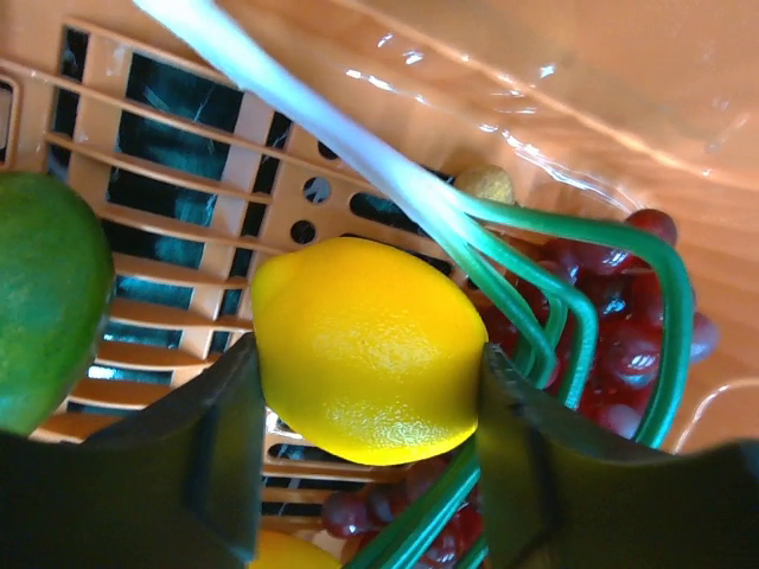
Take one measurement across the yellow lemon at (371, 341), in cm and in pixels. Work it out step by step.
Actual span ≈ 6.4 cm
Edges: (357, 239), (389, 464)
Span in the image = √((389 − 357)² + (464 − 239)²) = 227 px
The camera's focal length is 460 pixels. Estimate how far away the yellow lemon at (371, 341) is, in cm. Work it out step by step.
Depth = focal length × actual span / span in the image = 460 × 6.4 / 227 = 13.0 cm
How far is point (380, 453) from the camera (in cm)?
12.2
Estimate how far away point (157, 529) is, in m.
0.05
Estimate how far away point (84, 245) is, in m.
0.12
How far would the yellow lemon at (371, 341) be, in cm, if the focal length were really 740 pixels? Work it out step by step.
Depth = focal length × actual span / span in the image = 740 × 6.4 / 227 = 20.9 cm
